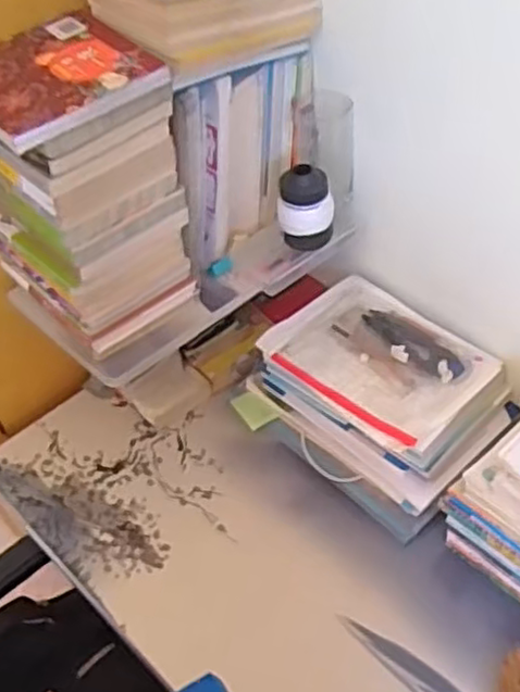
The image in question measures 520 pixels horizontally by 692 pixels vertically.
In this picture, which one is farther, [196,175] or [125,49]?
[196,175]

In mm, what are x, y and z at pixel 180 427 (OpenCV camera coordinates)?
(-112, 117, 1051)

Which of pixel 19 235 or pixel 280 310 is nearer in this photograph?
pixel 19 235

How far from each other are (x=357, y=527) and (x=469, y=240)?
39.8cm

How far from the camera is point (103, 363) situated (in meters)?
0.883

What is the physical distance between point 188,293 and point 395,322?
274mm

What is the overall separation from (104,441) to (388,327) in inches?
16.83

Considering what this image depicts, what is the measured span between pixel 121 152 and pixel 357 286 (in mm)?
395

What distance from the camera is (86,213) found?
30.92 inches

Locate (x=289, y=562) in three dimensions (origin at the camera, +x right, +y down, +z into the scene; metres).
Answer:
(0.037, 0.270, 0.895)

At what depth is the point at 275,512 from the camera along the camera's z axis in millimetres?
938

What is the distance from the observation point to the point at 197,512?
955 mm

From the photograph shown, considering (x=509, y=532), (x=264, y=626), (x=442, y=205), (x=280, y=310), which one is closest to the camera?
(x=509, y=532)

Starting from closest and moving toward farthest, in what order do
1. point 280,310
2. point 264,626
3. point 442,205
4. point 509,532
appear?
point 509,532
point 264,626
point 442,205
point 280,310

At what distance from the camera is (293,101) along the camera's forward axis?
0.942 meters

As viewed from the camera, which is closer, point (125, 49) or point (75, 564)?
point (125, 49)

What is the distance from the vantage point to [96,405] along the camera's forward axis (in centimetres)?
110.4

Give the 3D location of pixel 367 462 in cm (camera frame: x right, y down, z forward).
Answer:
(13.6, 14.8, 92.0)

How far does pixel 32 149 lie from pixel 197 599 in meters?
0.529

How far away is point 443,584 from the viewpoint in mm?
850

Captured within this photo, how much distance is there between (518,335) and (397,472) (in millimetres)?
245

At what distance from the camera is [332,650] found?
83.0 centimetres

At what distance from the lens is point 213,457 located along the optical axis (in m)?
1.012
